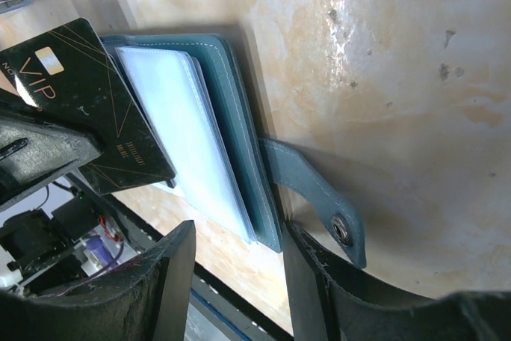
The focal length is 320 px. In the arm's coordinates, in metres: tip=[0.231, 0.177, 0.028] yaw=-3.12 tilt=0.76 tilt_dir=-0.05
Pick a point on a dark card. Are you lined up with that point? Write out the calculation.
Dark card: at (59, 69)
Going straight down, the gripper lands at: (248, 218)
Gap right in the picture ≈ -0.094 m
Gap up in the picture ≈ 0.050 m
Picture right, in the arm's axes = (cos(yaw), sin(yaw)) = (cos(-3.12), sin(-3.12)) = (-1.000, -0.022)
Picture up, in the arm's axes = (-sin(yaw), cos(yaw)) = (0.022, -1.000)
Move = gap right · picture right + gap up · picture up = -0.094 · (-1.000, -0.022) + 0.050 · (0.022, -1.000) = (0.095, -0.048) m
New position = tip + move = (0.231, 0.177) + (0.095, -0.048) = (0.326, 0.129) m
Length of the move = √(0.095² + (-0.048)²) = 0.106 m
Lined up (within 0.02 m)? 0.106 ≥ 0.02, so no
